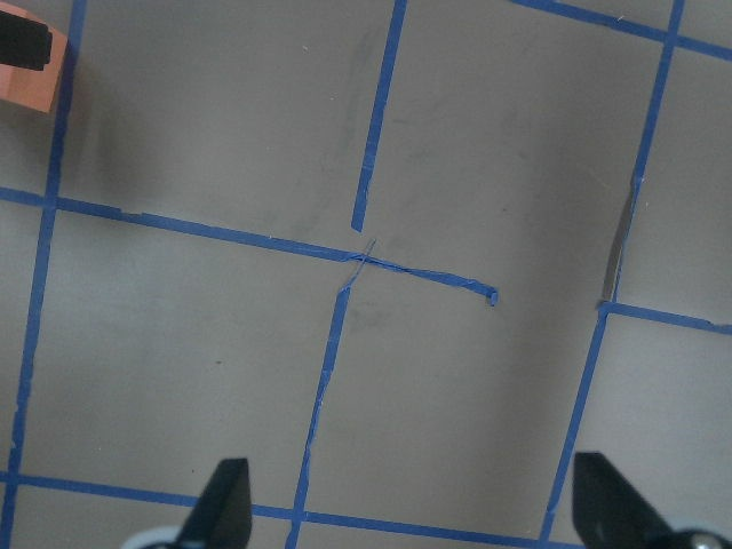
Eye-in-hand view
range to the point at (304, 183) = 443 mm
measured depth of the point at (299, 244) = 449 mm
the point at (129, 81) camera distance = 417 mm
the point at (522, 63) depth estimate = 448 mm
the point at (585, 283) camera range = 480 mm
